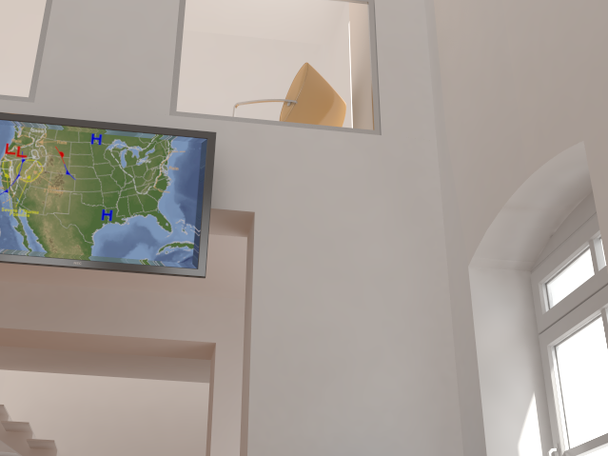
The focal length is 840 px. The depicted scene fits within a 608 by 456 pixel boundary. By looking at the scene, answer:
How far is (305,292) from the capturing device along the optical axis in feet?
15.4

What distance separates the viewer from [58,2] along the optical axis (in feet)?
17.1

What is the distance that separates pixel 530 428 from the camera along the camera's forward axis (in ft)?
14.0

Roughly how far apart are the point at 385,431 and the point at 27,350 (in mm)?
5309

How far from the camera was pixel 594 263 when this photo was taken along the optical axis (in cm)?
397

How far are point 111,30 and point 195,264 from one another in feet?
5.54

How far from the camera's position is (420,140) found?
5.26 m

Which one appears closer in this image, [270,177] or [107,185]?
[107,185]

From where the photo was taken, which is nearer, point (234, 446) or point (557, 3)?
point (557, 3)

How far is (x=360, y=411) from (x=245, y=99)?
1999 millimetres

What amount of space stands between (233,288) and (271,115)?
2.23 meters

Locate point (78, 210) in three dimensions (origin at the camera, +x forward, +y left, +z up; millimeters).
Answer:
(4489, 1218, 92)

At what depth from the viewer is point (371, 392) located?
4510 millimetres

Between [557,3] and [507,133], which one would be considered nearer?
[557,3]

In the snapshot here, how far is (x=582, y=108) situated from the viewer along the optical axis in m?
3.46

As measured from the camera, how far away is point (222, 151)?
496 centimetres

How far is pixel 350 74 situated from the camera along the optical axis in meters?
5.41

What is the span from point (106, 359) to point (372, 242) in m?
4.84

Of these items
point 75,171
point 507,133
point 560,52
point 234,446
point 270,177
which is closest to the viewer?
point 560,52

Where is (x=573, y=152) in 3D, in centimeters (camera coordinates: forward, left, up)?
(362, -113, 32)

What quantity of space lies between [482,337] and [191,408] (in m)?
6.90

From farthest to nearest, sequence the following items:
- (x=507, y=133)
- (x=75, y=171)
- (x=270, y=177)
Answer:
(x=270, y=177)
(x=75, y=171)
(x=507, y=133)

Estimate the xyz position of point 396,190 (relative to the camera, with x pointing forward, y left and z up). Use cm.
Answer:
(507, -55, 22)
